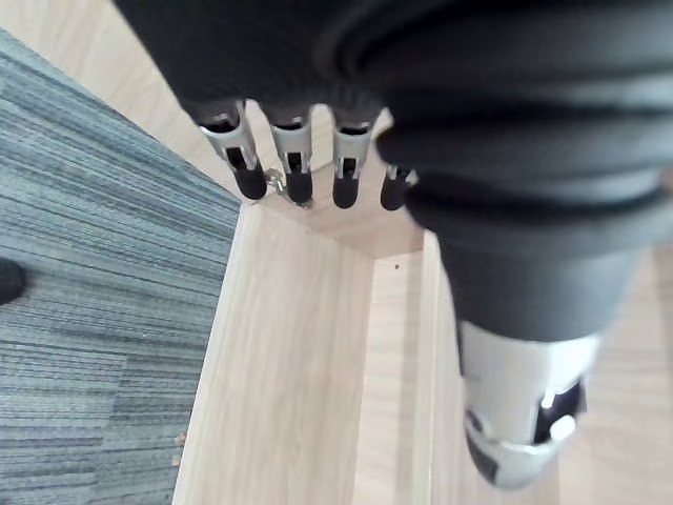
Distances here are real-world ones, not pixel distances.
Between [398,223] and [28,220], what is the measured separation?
531 millimetres

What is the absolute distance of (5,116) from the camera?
1.398ft

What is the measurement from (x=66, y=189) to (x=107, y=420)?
1.110 feet

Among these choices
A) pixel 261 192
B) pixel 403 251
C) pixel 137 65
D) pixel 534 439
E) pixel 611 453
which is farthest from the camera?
pixel 403 251

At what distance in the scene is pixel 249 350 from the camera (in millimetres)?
536

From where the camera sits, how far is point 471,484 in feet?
0.871

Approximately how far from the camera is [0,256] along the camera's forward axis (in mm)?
407

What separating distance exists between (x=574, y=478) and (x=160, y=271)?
2.248 ft

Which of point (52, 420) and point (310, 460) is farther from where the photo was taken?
point (310, 460)

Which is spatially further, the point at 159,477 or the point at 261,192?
the point at 159,477

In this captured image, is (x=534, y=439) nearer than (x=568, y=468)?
Yes

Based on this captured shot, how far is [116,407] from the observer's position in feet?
1.534

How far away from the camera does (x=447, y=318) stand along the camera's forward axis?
0.959ft

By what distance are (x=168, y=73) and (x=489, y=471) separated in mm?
102

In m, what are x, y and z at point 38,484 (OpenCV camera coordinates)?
(-0.395, 0.288, 0.399)

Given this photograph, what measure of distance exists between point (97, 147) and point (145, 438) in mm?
452

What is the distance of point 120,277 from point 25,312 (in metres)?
0.115

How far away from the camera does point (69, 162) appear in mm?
469

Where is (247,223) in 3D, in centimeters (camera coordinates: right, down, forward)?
(-18.4, -7.0, 60.0)

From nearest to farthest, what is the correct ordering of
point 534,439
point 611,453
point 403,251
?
1. point 534,439
2. point 611,453
3. point 403,251

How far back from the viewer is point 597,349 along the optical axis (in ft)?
1.496

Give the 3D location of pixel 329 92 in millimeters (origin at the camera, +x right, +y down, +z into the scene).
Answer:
(-3, -32, 60)

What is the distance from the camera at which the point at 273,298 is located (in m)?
0.576
